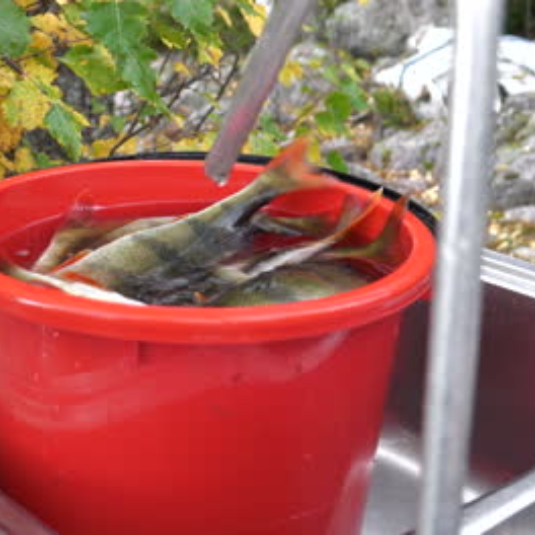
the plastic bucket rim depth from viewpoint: 0.799 m.
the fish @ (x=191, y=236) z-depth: 0.918 m.
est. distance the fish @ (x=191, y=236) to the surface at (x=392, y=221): 0.126 m.
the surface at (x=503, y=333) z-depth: 1.052 m.
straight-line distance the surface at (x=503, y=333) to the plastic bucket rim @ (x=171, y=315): 0.345 m.
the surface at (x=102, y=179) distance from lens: 0.987 m.
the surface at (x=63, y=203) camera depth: 0.979 m.
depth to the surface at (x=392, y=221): 0.904 m.
